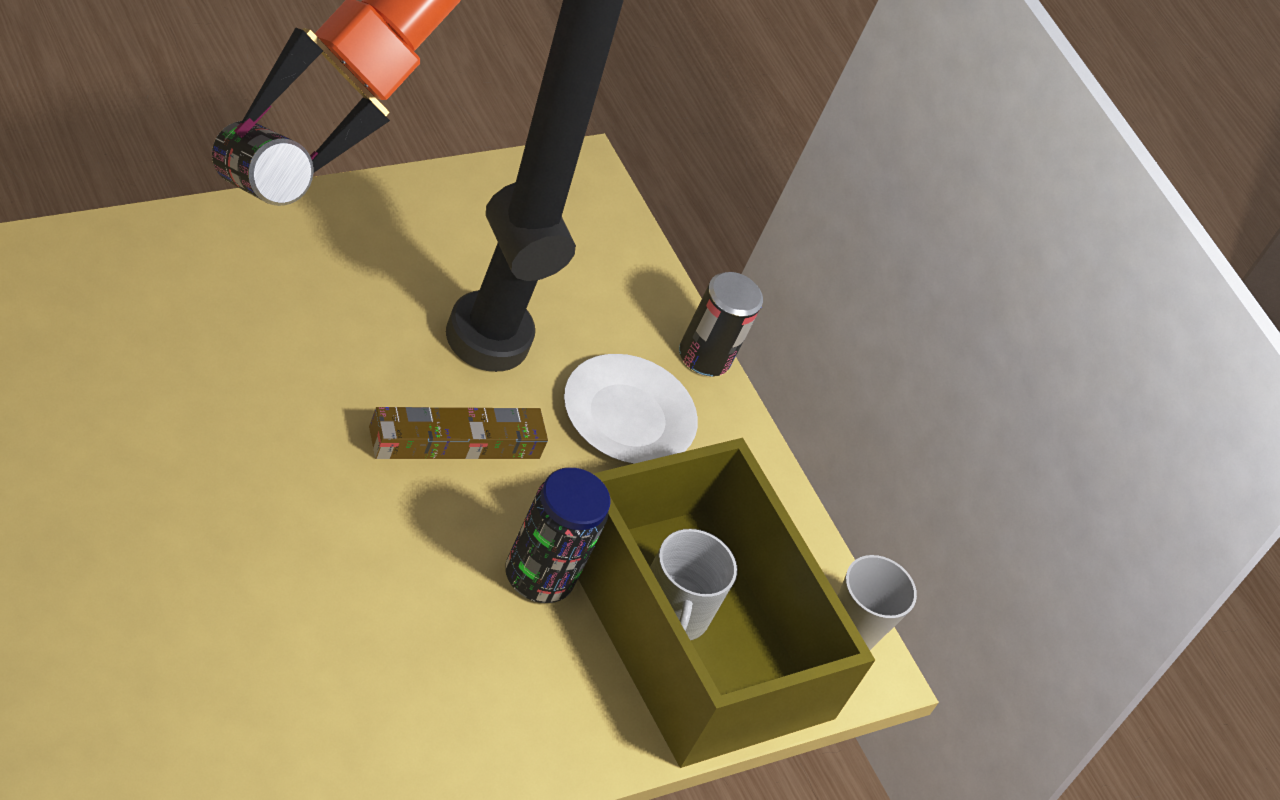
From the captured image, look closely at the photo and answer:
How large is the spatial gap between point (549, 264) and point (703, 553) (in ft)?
1.176

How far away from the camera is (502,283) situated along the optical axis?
2777 millimetres

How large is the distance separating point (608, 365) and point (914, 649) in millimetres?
760

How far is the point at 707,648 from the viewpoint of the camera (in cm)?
270.5

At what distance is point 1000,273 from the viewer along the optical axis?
310.6 centimetres

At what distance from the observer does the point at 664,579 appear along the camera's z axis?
8.668ft

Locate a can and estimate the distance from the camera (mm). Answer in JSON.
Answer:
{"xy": [263, 164], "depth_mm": 2413}

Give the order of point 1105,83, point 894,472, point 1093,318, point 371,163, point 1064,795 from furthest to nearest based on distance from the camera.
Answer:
point 1105,83 > point 371,163 > point 1064,795 > point 894,472 > point 1093,318

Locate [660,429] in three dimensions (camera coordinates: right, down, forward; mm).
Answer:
(24, 34, 2878)

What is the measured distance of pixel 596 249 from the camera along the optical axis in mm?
3033

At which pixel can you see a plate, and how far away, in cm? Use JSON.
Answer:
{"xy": [630, 408], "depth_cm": 288.5}

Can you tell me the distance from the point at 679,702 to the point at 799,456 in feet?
3.425

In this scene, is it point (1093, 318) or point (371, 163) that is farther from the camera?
point (371, 163)

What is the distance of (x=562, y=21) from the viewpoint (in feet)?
8.139

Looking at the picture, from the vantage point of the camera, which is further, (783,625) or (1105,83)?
(1105,83)

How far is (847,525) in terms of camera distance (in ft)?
11.490

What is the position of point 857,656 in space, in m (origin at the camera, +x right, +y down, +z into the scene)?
(0.227, 0.268, 2.608)

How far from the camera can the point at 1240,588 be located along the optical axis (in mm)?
3995

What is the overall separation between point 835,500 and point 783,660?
81.3cm
